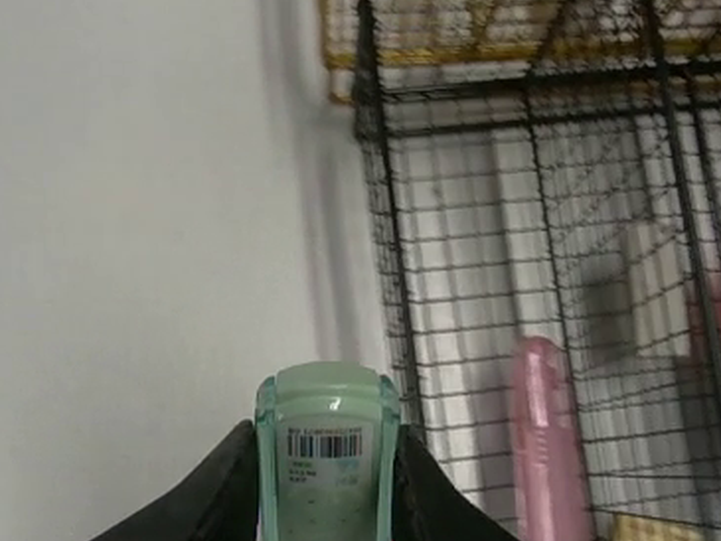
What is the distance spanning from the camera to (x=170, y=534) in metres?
0.089

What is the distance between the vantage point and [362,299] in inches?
13.96

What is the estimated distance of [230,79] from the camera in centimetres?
38.0

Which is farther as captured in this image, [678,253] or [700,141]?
[700,141]

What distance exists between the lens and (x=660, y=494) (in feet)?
1.095

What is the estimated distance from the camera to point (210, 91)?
1.240 ft

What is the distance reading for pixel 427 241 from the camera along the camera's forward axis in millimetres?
362

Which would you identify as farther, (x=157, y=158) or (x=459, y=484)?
(x=157, y=158)

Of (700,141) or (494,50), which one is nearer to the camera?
(494,50)

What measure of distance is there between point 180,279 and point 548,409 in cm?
17.2

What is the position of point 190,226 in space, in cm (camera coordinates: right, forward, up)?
(-7.8, 36.0, 2.0)

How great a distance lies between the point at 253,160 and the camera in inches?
14.56

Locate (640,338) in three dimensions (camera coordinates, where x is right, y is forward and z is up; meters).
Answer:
(0.120, 0.330, -0.029)

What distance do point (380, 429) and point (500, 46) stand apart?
0.826ft

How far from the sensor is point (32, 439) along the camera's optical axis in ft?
1.087

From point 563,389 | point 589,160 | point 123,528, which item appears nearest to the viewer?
point 123,528

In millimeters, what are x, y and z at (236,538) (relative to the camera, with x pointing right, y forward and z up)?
(-17, 102, -37)

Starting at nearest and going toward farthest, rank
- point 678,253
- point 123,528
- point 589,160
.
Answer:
point 123,528 → point 678,253 → point 589,160

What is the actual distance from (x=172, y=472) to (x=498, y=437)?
0.474ft

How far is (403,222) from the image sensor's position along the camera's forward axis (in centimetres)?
36.5

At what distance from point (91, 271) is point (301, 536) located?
0.249 meters

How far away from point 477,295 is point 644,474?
4.32 inches

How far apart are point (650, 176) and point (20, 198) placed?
0.295 metres
